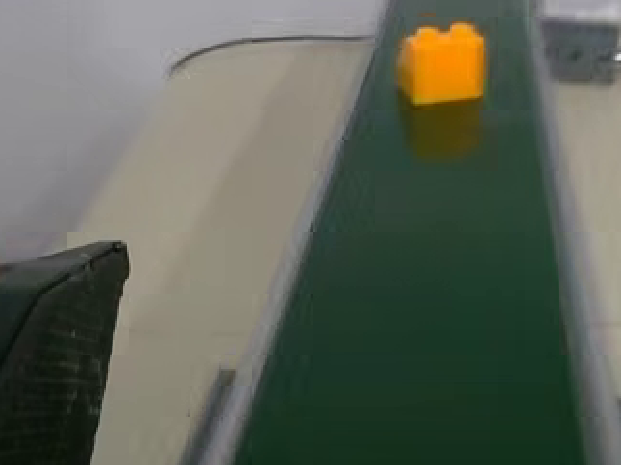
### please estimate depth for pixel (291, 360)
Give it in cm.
Estimated at 19.8 cm.

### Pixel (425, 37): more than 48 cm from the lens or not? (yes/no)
No.

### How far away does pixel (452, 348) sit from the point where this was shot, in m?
Somewhere near 0.197 m.

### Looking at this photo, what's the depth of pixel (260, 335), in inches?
The depth is 8.2 in.

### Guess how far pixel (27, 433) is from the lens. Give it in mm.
About 71 mm.

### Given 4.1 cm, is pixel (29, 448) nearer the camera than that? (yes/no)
No.

